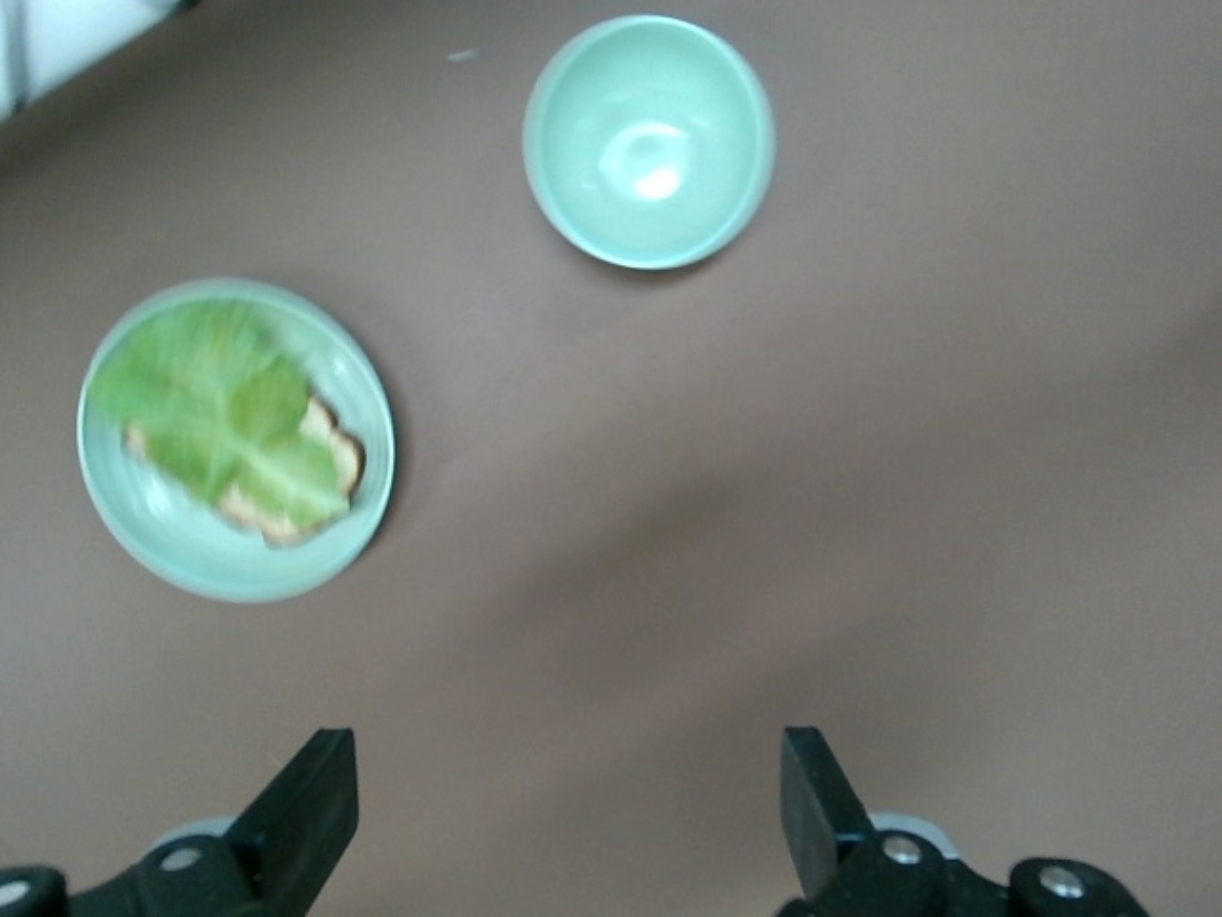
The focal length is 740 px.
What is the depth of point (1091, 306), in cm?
48.5
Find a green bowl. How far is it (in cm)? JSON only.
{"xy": [646, 132], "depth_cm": 45.1}
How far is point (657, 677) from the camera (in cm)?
52.3
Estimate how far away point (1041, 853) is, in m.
0.551
